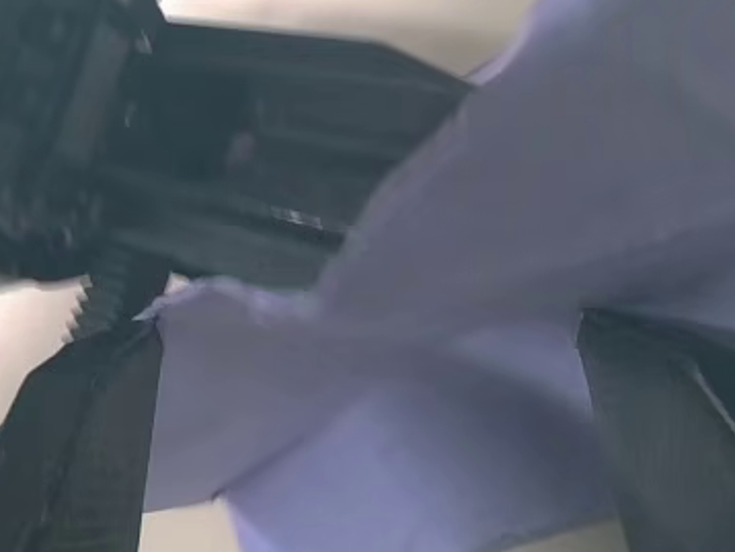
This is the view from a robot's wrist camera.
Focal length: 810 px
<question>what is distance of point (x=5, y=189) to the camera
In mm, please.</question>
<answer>100</answer>
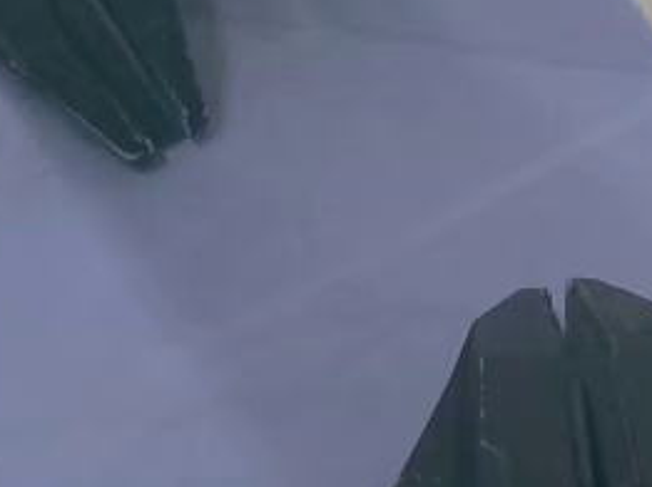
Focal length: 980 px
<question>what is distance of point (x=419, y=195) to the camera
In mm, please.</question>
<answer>108</answer>
